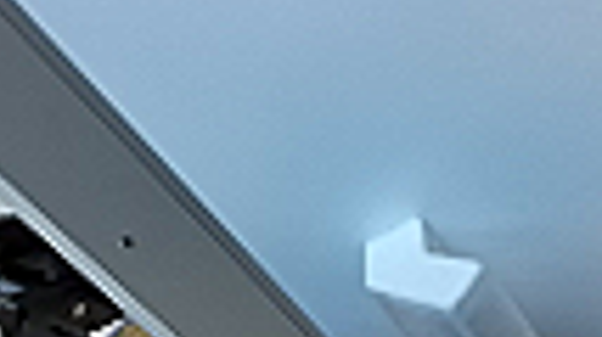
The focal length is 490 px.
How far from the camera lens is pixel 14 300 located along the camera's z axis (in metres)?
0.35

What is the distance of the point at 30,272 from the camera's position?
1.219ft

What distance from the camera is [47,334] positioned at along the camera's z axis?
0.34 metres

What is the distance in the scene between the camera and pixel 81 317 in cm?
37.0

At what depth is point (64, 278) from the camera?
37.9cm
